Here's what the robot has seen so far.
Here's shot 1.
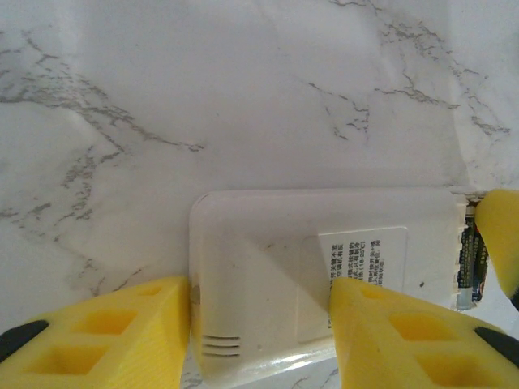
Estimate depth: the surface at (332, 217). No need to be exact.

Approx. 9 cm.

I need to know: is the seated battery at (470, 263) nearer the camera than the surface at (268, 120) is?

No.

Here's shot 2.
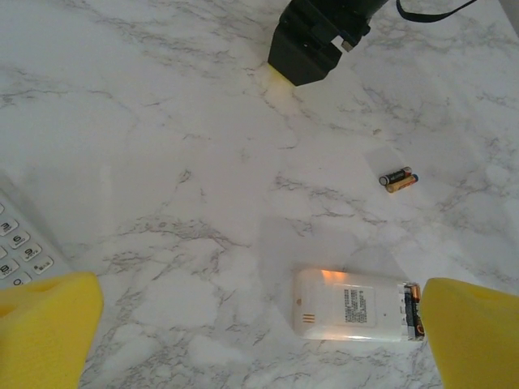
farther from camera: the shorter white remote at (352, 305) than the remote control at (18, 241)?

Yes.

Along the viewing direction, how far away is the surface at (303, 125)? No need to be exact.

Approx. 33 cm.

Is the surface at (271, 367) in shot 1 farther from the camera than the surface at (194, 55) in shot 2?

No.

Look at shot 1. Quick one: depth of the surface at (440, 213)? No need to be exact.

Approx. 11 cm.

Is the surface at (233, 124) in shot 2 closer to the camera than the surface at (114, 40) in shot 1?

No.

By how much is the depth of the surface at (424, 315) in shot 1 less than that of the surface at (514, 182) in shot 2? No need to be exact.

35 cm.

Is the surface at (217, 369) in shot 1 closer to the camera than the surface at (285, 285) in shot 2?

Yes.

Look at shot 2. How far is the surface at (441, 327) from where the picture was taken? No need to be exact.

Approx. 9 cm.

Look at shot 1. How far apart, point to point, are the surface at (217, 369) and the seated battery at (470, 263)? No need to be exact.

Approx. 10 cm.

